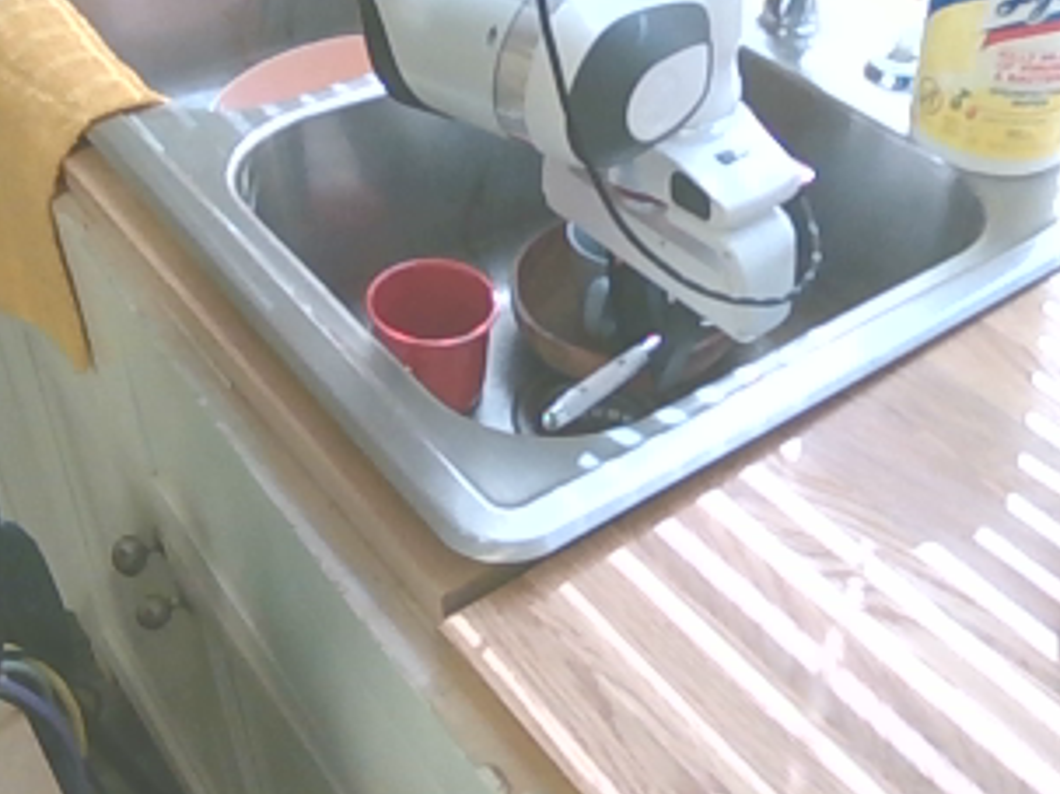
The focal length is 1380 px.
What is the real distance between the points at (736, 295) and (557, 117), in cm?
17.4
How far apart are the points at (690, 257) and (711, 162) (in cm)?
6.8
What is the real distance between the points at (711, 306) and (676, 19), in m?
0.20
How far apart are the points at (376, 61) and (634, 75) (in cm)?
15.0
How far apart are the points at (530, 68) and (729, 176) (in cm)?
14.9
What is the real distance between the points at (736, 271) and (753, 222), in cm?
3.0
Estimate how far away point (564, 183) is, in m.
0.90
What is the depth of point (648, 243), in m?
0.85
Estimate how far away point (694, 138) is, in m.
0.78
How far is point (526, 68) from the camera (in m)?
0.68
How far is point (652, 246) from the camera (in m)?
0.84
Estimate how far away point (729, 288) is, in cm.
79.5
